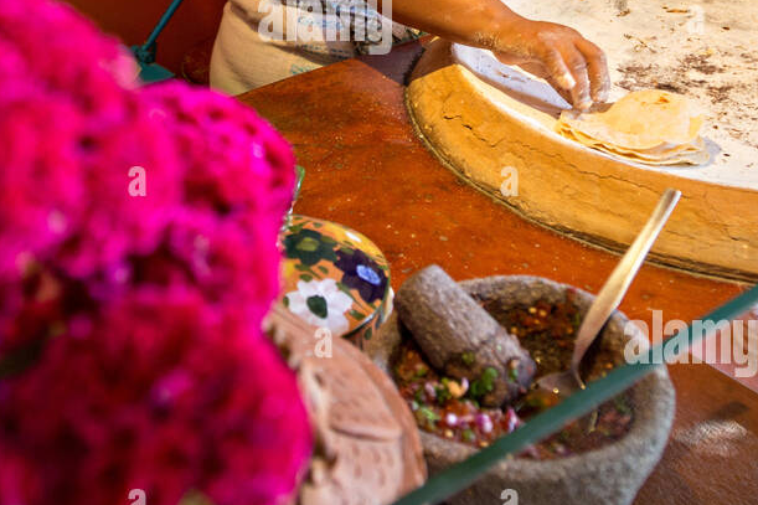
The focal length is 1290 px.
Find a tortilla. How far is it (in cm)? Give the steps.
Pixel: (642, 129)
Edges: (557, 124), (700, 132)
Size in pixels = √((700 - 557)² + (132 - 124)²) = 143 px
Actual size ≈ 15.0 cm
Depth = focal length · actual size / size in pixels = 1290 · 15.0 / 143 = 135.3 cm
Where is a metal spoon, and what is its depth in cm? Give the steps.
Pixel: (608, 302)
Edges: (552, 393), (675, 190)
Size in pixels = √((675 - 552)² + (393 - 190)²) = 237 px
Actual size ≈ 17.0 cm
Depth = focal length · actual size / size in pixels = 1290 · 17.0 / 237 = 92.5 cm
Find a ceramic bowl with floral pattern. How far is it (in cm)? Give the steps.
Pixel: (334, 277)
Edges: (287, 217), (377, 328)
Size in pixels = √((377 - 287)² + (328 - 217)²) = 143 px
Actual size ≈ 11.0 cm
Depth = focal length · actual size / size in pixels = 1290 · 11.0 / 143 = 99.2 cm
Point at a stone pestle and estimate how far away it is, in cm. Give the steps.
Pixel: (464, 338)
Edges: (406, 281), (520, 393)
Size in pixels = √((520 - 406)² + (393 - 281)²) = 160 px
Actual size ≈ 11.5 cm
Depth = focal length · actual size / size in pixels = 1290 · 11.5 / 160 = 92.7 cm
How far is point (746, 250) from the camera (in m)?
1.176
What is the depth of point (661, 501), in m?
0.930
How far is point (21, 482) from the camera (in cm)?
51.3
